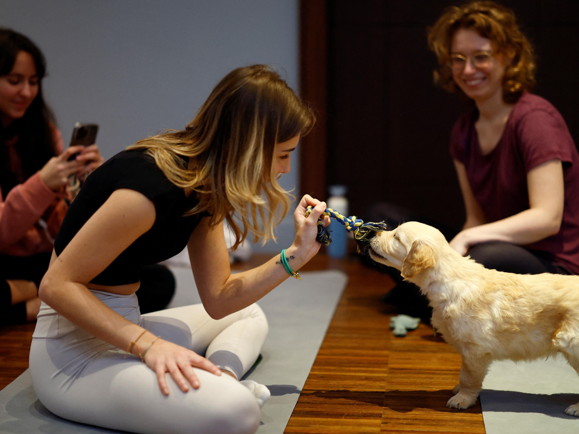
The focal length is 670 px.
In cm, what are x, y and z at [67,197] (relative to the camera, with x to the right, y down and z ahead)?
(-96, -8, 287)

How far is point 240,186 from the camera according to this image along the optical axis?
5.41ft

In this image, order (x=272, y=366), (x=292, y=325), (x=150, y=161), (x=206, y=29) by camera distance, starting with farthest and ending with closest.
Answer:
1. (x=206, y=29)
2. (x=292, y=325)
3. (x=272, y=366)
4. (x=150, y=161)

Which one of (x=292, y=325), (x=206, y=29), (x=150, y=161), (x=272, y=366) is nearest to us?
(x=150, y=161)

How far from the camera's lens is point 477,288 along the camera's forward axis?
187cm

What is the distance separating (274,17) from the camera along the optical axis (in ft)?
13.6

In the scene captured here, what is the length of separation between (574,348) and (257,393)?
33.9 inches

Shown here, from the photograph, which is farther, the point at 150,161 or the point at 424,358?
the point at 424,358

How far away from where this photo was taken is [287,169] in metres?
1.77

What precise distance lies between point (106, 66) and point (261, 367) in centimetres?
268

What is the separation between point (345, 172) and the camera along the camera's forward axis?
4.48m

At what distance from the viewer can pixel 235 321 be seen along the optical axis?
7.47 feet

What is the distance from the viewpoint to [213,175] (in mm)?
1687

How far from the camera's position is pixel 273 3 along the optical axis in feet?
13.6

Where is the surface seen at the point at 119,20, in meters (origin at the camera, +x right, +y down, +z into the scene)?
(-1.08, -1.25, 4.21)

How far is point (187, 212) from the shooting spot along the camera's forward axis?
1718 millimetres

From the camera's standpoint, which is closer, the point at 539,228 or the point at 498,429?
the point at 498,429

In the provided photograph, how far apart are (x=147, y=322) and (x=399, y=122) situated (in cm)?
276

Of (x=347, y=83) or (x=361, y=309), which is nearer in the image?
(x=361, y=309)

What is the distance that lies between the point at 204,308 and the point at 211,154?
60cm

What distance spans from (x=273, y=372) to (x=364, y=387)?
31 cm

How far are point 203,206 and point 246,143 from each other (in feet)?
0.68

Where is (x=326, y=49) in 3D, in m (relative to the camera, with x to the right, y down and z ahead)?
(0.24, -1.08, 4.26)
